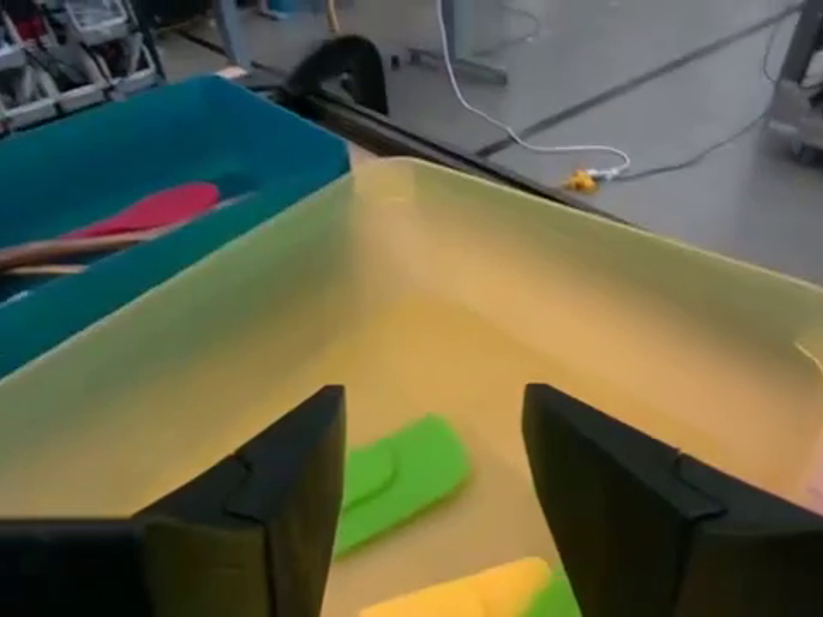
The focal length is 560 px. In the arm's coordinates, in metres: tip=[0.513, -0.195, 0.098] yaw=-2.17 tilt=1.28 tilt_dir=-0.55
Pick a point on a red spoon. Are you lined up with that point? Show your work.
Red spoon: at (155, 209)
Spot straight below the gripper: (460, 606)
Gap right in the picture ≈ -0.164 m
Gap up in the picture ≈ 0.242 m
Picture right, in the arm's axes = (cos(yaw), sin(yaw)) = (cos(-2.17), sin(-2.17)) = (-0.564, -0.826)
Picture up, in the arm's axes = (-sin(yaw), cos(yaw)) = (0.826, -0.564)
Move = gap right × picture right + gap up × picture up = -0.164 × (-0.564, -0.826) + 0.242 × (0.826, -0.564) = (0.292, -0.001) m
Goal = tip + move = (0.513, -0.195) + (0.292, -0.001) = (0.805, -0.196) m
Distance to move = √(0.292² + (-0.001)²) = 0.292 m
Lined up (within 0.02 m)? 0.292 ≥ 0.02, so no
